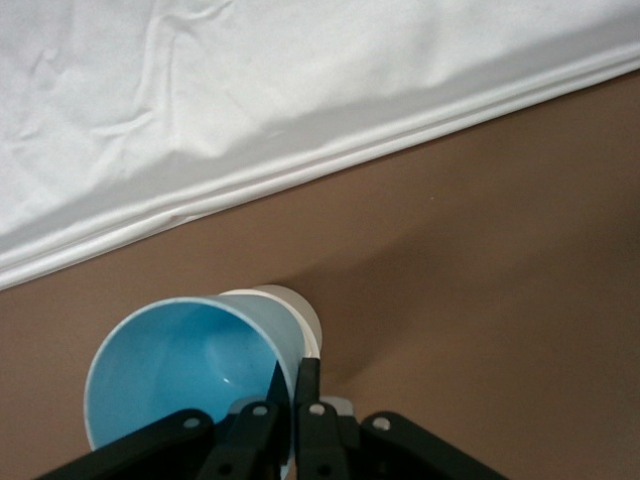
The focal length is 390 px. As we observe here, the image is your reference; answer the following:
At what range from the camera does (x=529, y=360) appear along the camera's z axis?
0.314 m

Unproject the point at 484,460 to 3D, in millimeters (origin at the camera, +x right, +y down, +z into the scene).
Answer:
(135, 180, 314)

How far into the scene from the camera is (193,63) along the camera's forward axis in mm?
340

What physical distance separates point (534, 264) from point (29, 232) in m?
0.433

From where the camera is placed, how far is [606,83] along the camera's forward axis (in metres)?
0.315

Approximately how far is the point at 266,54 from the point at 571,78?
250mm

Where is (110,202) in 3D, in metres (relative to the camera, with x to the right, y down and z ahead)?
(-0.182, -0.033, 0.339)

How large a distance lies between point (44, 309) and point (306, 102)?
295 millimetres

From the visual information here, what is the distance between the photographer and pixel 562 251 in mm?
314

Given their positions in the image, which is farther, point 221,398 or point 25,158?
point 25,158

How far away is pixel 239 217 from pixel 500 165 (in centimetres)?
22.2

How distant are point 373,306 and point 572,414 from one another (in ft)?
0.599

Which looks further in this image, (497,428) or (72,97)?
(72,97)

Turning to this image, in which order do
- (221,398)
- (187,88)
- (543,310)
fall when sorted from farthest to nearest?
1. (187,88)
2. (543,310)
3. (221,398)

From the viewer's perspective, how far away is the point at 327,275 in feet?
1.077

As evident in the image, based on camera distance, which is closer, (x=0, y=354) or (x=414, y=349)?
(x=414, y=349)

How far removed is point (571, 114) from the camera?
316 millimetres

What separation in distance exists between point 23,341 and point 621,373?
50.9cm

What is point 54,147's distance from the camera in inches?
13.68

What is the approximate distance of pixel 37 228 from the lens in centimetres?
34.3

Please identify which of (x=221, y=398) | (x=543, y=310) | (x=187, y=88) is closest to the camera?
(x=221, y=398)

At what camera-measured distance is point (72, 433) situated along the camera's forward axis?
341mm

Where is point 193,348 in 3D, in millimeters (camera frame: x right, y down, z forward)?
(-63, 54, 193)
